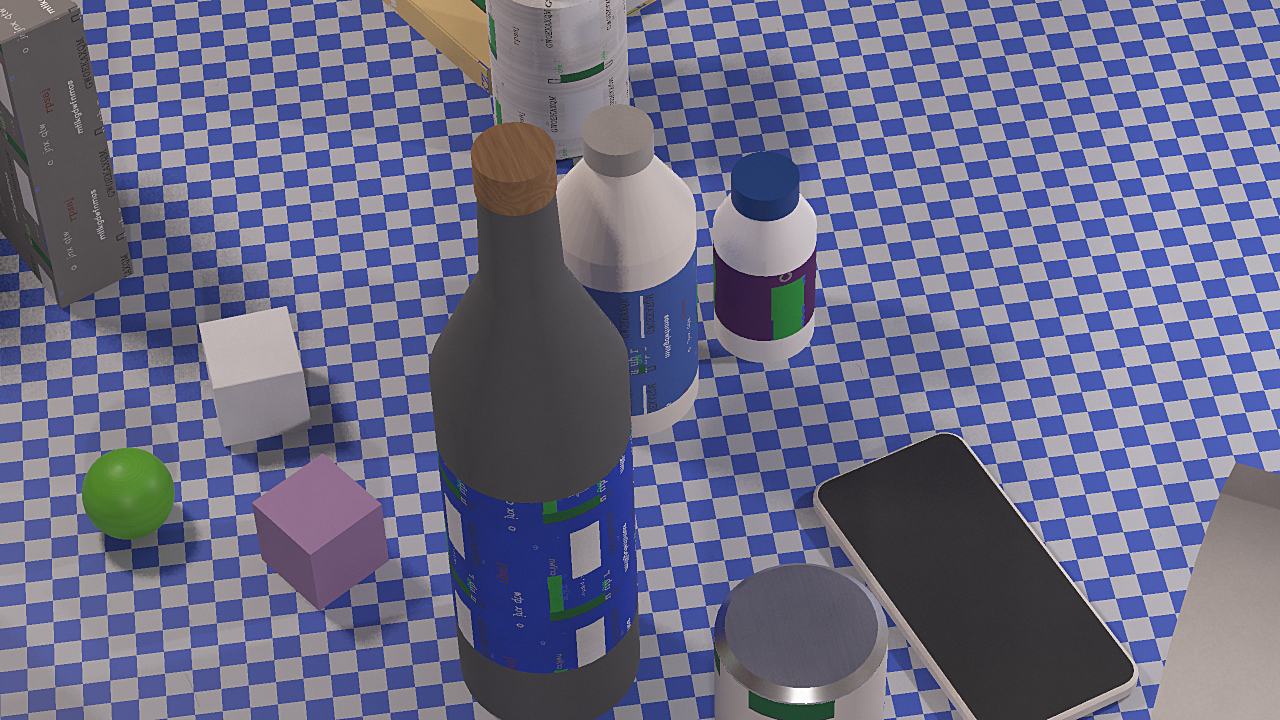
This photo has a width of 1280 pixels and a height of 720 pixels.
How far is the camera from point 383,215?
157.5cm

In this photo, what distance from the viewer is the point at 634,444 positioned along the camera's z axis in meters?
1.479

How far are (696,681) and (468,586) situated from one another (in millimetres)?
122

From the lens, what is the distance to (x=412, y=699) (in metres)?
1.390

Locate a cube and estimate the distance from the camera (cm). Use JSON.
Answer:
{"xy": [255, 376], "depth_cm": 145.7}

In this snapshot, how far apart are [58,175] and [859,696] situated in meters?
0.463

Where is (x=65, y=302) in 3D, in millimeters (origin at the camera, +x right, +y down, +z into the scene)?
(-265, -27, 1538)

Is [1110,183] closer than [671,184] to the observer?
No

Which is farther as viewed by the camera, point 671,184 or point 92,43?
point 92,43

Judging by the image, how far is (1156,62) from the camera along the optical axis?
5.351 feet

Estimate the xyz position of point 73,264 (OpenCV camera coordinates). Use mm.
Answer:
(-259, -44, 1525)

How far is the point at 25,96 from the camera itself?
4.727ft

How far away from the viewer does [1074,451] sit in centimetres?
147.0

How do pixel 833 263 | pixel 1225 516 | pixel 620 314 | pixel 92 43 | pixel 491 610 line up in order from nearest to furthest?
pixel 1225 516
pixel 491 610
pixel 620 314
pixel 833 263
pixel 92 43

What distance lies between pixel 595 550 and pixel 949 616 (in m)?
0.182

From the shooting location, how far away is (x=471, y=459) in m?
1.257

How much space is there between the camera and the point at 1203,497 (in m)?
1.452

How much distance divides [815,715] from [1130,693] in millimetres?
193
